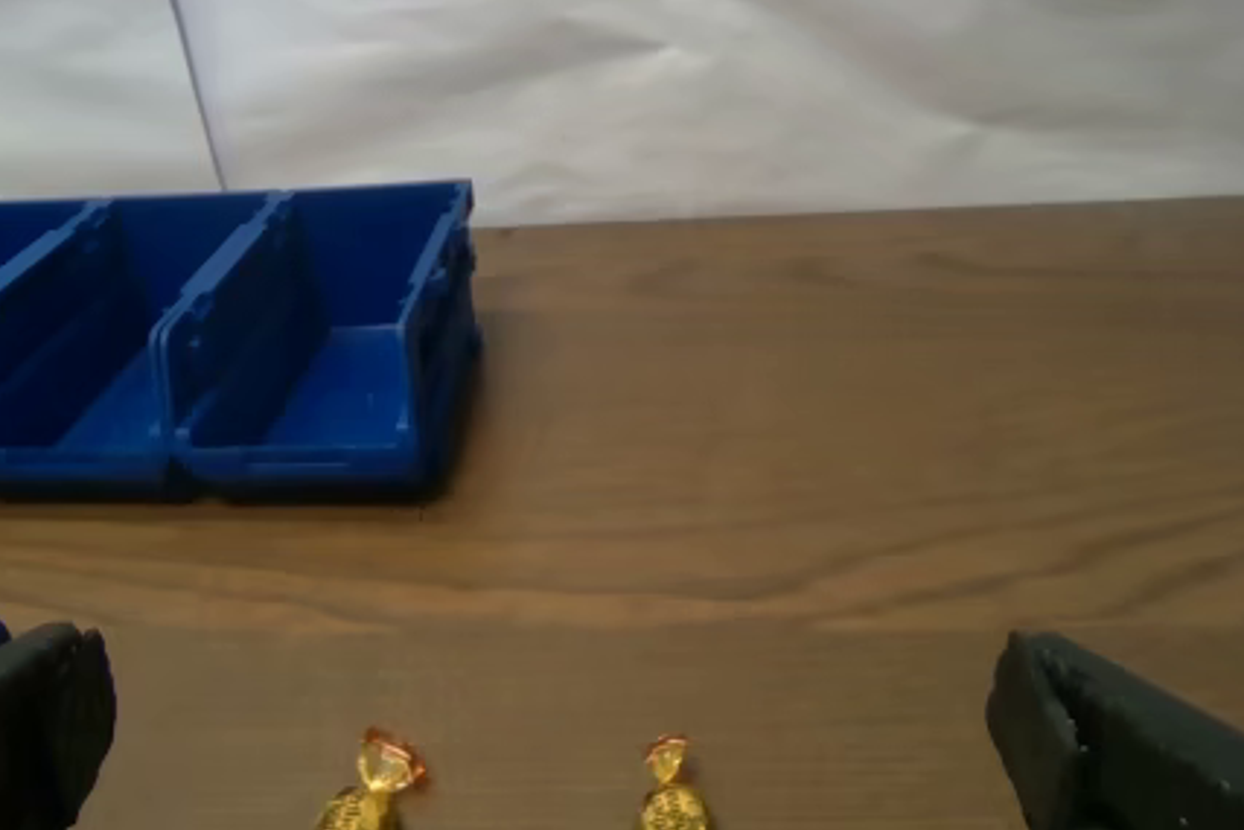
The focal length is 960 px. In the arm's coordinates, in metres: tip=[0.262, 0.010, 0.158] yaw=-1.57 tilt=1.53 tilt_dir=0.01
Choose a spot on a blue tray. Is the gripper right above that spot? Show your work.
Blue tray: pixel (333, 406)
Going straight down, the gripper lands: below the image
Offset right in the image ≈ -0.129 m
Offset up in the image ≈ 0.300 m
Image right, in the arm's axes = (cos(yaw), sin(yaw)) = (cos(-1.57), sin(-1.57)) = (0.001, -1.000)
Image up, in the arm's axes = (-sin(yaw), cos(yaw)) = (1.000, 0.001)
Move = offset right × image right + offset up × image up = -0.129 × (0.001, -1.000) + 0.300 × (1.000, 0.001) = (0.300, 0.129) m
Target = tip + move = (0.262, 0.010) + (0.300, 0.129) = (0.562, 0.139) m
Distance to move = √(0.300² + 0.129²) = 0.327 m
Lined up (within 0.02 m)? 0.327 ≥ 0.02, so no
